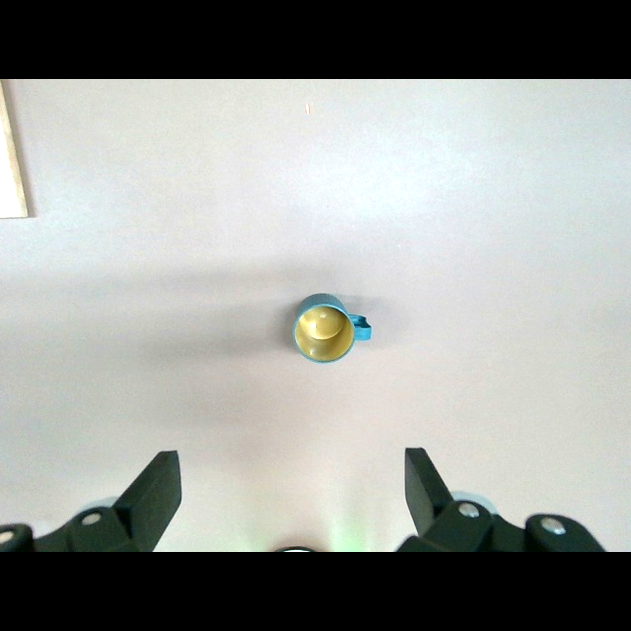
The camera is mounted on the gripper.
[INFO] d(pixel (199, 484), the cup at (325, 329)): 36 cm.
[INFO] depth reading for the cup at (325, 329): 58 cm.
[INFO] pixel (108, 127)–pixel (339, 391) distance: 51 cm.
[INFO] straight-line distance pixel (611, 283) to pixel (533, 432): 27 cm.
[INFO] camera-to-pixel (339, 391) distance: 62 cm.
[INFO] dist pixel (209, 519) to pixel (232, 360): 31 cm.
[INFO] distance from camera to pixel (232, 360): 61 cm.
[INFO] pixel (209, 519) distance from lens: 68 cm.
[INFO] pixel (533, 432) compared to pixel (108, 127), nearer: Pixel (108, 127).
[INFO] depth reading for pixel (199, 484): 66 cm.
